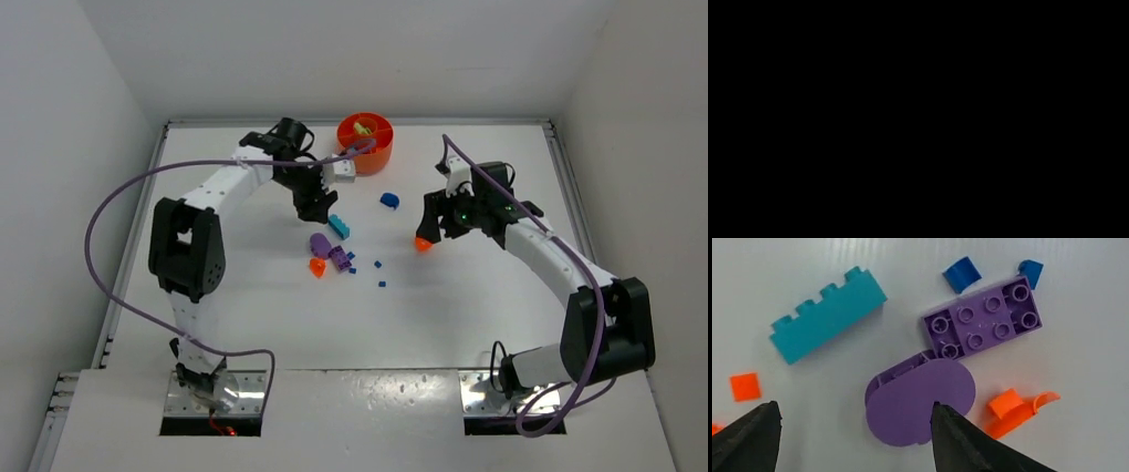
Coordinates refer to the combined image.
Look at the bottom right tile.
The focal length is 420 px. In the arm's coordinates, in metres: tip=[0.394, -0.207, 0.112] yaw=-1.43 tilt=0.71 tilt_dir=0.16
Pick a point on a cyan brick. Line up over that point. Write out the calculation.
Cyan brick: pixel (828, 315)
Going straight down, the gripper lands at: (863, 366)
Error right in the picture ≈ -0.017 m
Error up in the picture ≈ 0.033 m
Picture right, in the arm's axes = (cos(yaw), sin(yaw)) = (cos(-1.43), sin(-1.43)) = (0.140, -0.990)
Picture up, in the arm's axes = (-sin(yaw), cos(yaw)) = (0.990, 0.140)
Move = error right × picture right + error up × picture up = -0.017 × (0.140, -0.990) + 0.033 × (0.990, 0.140) = (0.030, 0.021) m
New position = tip + move = (0.394, -0.207) + (0.030, 0.021) = (0.424, -0.186) m
Distance to move = √(0.030² + 0.021²) = 0.037 m
Lined up before moving (within 0.02 m)? 0.037 ≥ 0.02, so no
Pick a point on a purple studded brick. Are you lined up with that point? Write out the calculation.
Purple studded brick: pixel (984, 318)
Going straight down, the gripper lands at: (863, 366)
Error right in the picture ≈ 0.069 m
Error up in the picture ≈ 0.029 m
Picture right, in the arm's axes = (cos(yaw), sin(yaw)) = (cos(-1.43), sin(-1.43)) = (0.140, -0.990)
Picture up, in the arm's axes = (-sin(yaw), cos(yaw)) = (0.990, 0.140)
Move = error right × picture right + error up × picture up = 0.069 × (0.140, -0.990) + 0.029 × (0.990, 0.140) = (0.038, -0.064) m
New position = tip + move = (0.394, -0.207) + (0.038, -0.064) = (0.432, -0.271) m
Distance to move = √(0.038² + (-0.064)²) = 0.074 m
Lined up (within 0.02 m)? 0.074 ≥ 0.02, so no
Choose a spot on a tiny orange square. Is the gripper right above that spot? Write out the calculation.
Tiny orange square: pixel (745, 387)
Going straight down, the gripper lands at: (863, 366)
Error right in the picture ≈ -0.071 m
Error up in the picture ≈ -0.012 m
Picture right, in the arm's axes = (cos(yaw), sin(yaw)) = (cos(-1.43), sin(-1.43)) = (0.140, -0.990)
Picture up, in the arm's axes = (-sin(yaw), cos(yaw)) = (0.990, 0.140)
Move = error right × picture right + error up × picture up = -0.071 × (0.140, -0.990) + (-0.012) × (0.990, 0.140) = (-0.022, 0.069) m
New position = tip + move = (0.394, -0.207) + (-0.022, 0.069) = (0.372, -0.138) m
Distance to move = √((-0.022)² + 0.069²) = 0.072 m
Lined up (within 0.02 m)? 0.072 ≥ 0.02, so no
